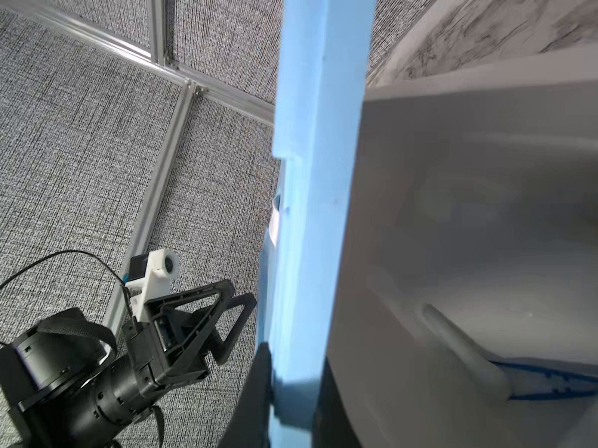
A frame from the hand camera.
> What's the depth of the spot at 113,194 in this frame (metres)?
0.542
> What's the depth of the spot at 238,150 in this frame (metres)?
0.711
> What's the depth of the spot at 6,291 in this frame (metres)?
0.432
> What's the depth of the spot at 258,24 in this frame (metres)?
0.548
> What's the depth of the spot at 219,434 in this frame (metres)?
0.545
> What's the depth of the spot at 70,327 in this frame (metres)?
0.237
